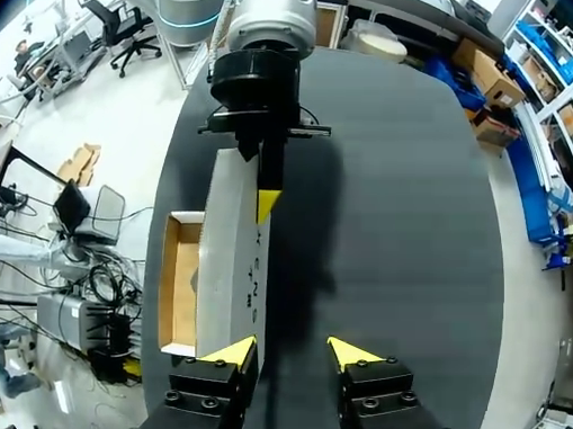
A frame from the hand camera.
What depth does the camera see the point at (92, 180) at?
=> 1215 mm
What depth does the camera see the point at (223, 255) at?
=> 162 mm
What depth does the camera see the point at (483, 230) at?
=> 373 mm
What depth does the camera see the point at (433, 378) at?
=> 278 mm
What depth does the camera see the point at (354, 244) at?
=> 350 mm
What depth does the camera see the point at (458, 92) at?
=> 1084 mm
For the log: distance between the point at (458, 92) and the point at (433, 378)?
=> 1606 mm
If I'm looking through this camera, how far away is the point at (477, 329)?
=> 306 mm
